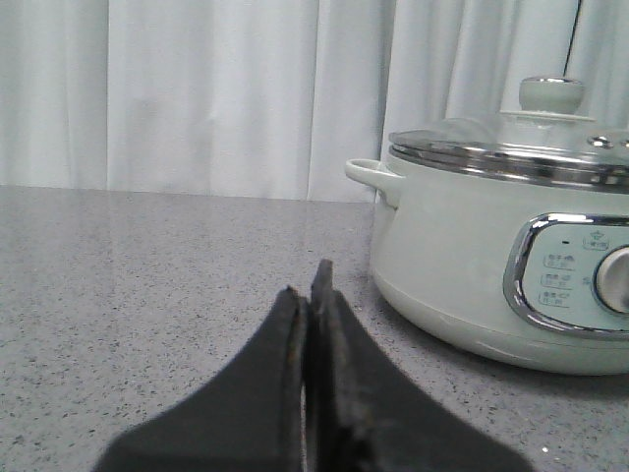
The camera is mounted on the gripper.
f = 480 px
Q: Answer this for the image: pixel (544, 173) closer to the camera than the round knob near (550, 94)?
A: Yes
Q: How much extra distance from the camera does pixel (355, 285) have compared with pixel (471, 309) (metres)? Just the number.
A: 0.14
Q: How far does pixel (208, 154) lie from the point of view of this shot (metres)? Just the number.
A: 0.76
Q: I want the one farther from the camera, pixel (421, 379) or pixel (257, 372).
A: pixel (421, 379)
Q: If I'm looking through this camera, how far away is pixel (337, 252) (metres)? Just the number.
A: 0.55
